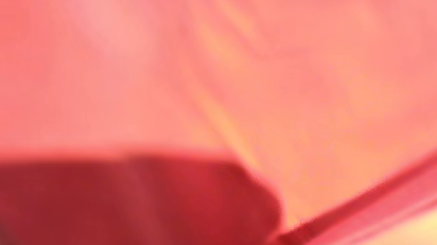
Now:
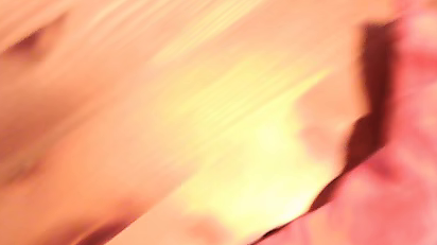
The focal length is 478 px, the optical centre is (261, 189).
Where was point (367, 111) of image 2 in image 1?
out of view
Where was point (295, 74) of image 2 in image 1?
out of view
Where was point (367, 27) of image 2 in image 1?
out of view
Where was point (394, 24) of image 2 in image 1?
out of view
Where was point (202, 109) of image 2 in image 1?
out of view
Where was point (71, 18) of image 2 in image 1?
out of view
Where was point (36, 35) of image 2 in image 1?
out of view
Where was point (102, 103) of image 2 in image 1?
out of view
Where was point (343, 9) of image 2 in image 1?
out of view
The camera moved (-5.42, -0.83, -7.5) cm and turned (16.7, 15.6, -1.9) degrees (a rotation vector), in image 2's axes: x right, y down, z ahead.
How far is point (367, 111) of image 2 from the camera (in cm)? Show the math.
Match in image 1: out of view, so can't triangulate
Depth by eye ≈ 22.9 cm
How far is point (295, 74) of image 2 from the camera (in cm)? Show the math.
Match in image 1: out of view, so can't triangulate
Depth by eye ≈ 22.6 cm
